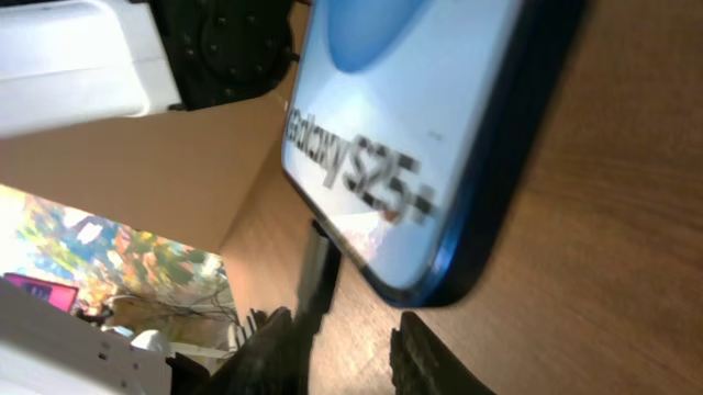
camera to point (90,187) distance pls approximately 72.8 centimeters
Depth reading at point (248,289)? approximately 63.3 centimeters
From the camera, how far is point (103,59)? approximately 17.1 centimeters
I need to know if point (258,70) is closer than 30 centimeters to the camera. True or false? true
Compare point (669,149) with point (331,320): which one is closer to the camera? point (669,149)
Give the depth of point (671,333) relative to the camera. approximately 18.8 centimeters
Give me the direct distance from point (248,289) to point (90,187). approximately 41.1 centimeters
